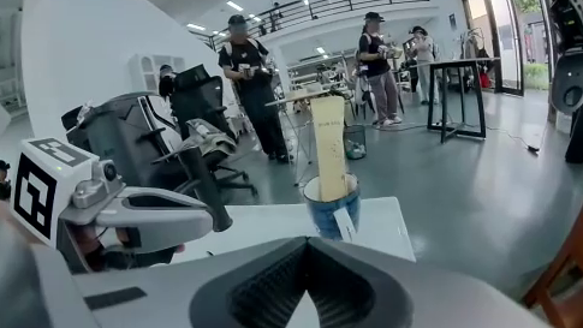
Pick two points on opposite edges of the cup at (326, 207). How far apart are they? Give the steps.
Physical span ≈ 6.5 cm
Endpoints: (308, 207), (358, 207)
Span in the image = 358 - 308 = 50 px
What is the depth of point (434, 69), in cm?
151.3
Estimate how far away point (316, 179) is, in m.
0.260
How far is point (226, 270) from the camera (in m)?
0.070
